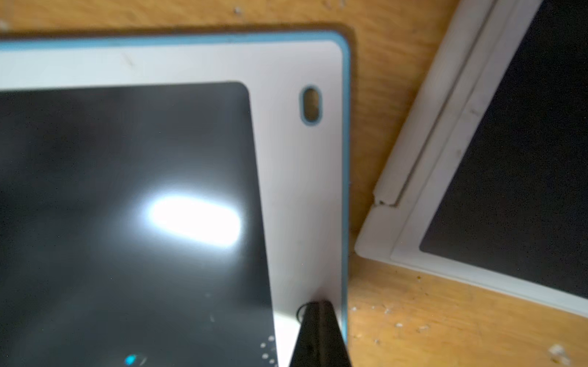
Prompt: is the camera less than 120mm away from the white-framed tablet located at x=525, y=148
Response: yes

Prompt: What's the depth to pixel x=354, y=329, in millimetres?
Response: 105

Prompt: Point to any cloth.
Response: not in the image

